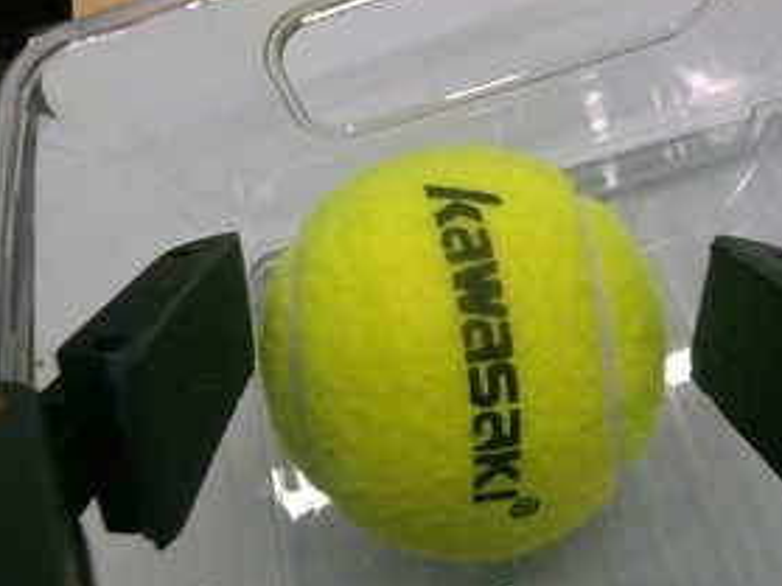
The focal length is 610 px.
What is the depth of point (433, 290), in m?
0.065
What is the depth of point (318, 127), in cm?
17.1
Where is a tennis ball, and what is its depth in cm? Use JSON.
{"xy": [466, 332], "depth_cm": 6.4}
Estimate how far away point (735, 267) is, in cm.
8.9
